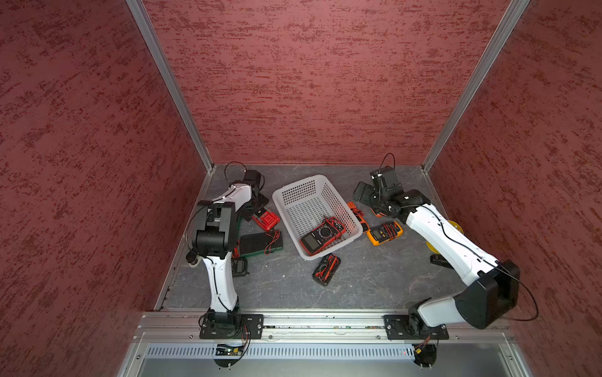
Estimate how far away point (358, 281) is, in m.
0.852
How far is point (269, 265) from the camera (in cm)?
89.2
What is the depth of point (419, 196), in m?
0.564
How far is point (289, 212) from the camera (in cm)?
103.8
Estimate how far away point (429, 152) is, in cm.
120.2
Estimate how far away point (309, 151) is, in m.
1.186
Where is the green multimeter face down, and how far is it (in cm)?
(271, 240), 91.0 cm
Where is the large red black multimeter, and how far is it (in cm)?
(331, 228), 93.7 cm
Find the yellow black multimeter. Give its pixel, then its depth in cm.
(378, 235), 93.9 cm
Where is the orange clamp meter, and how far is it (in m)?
(359, 213), 0.983 m
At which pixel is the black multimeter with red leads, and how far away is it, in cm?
(325, 270), 83.3 cm
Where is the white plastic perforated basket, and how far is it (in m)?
(319, 202), 1.072 m
